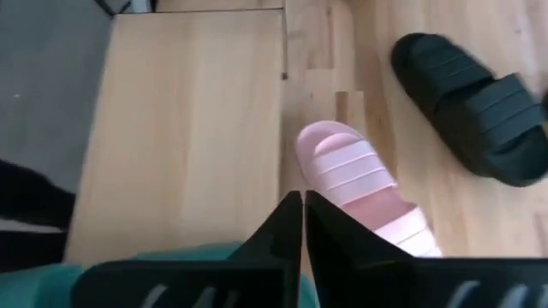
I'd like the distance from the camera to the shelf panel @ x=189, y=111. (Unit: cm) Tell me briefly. 29.1 centimeters, roughly.
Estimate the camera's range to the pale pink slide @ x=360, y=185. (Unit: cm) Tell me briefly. Maybe 34.8 centimeters.
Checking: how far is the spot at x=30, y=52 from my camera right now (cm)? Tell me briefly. Looks like 151.0 centimeters.
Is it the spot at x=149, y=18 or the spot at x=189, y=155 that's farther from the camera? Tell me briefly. The farther one is the spot at x=149, y=18.
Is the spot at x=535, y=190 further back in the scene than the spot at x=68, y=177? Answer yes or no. no
